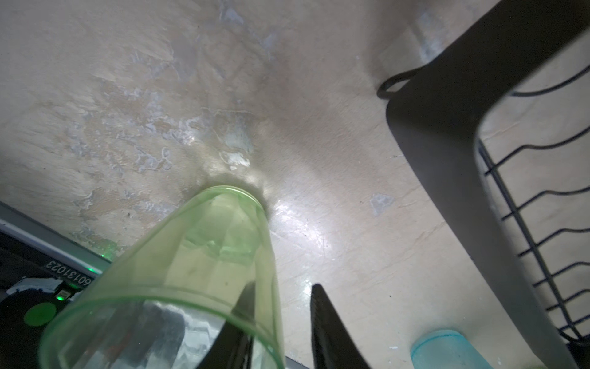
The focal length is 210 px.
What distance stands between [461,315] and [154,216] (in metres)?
0.289

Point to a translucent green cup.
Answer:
[204,255]

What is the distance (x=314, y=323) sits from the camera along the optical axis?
8.6 centimetres

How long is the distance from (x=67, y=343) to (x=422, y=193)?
243 millimetres

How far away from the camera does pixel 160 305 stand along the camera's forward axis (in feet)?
0.462

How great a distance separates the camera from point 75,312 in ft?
0.402

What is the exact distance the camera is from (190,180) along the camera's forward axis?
0.469 feet

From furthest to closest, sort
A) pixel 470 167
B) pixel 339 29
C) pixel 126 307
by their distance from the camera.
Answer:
1. pixel 126 307
2. pixel 339 29
3. pixel 470 167

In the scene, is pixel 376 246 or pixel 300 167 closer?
pixel 300 167

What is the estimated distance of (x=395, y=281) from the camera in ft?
0.593

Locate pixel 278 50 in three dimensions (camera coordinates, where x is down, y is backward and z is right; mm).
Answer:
(-66, -115, -2)

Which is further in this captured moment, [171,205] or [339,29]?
[171,205]

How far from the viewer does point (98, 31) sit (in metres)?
0.110

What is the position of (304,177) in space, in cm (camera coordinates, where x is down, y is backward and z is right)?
(-0.1, -14.3, 1.4)

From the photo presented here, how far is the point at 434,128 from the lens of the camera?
7.0 centimetres

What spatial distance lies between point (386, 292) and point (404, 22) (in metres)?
0.192

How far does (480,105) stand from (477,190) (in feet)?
0.088

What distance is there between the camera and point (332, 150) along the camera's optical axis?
0.446ft
